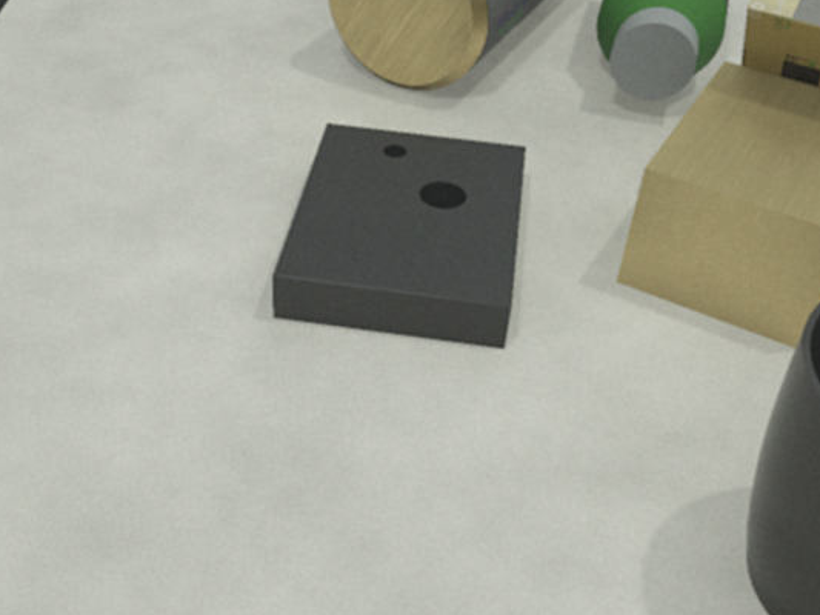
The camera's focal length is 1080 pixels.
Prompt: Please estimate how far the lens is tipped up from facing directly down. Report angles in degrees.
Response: 50

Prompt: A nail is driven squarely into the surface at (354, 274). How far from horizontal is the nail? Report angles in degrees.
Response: 90

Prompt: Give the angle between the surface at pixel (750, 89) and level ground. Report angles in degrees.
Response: 0

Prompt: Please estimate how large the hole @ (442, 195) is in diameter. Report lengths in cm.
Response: 1.5

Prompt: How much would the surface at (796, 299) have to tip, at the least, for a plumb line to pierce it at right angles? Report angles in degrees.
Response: 90

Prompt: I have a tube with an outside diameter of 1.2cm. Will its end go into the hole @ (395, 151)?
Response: no

